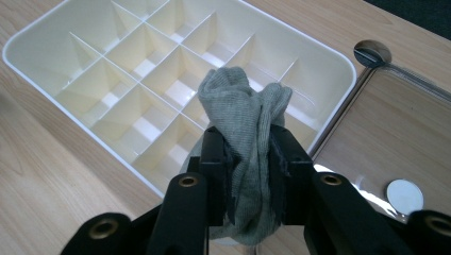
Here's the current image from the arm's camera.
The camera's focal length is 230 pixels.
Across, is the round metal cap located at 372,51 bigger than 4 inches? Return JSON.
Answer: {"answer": false}
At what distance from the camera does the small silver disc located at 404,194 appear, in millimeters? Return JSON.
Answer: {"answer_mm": 235}
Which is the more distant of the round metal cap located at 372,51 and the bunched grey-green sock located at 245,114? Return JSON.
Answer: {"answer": "round metal cap"}
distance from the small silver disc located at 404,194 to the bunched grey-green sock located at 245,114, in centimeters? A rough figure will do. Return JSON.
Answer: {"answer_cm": 24}
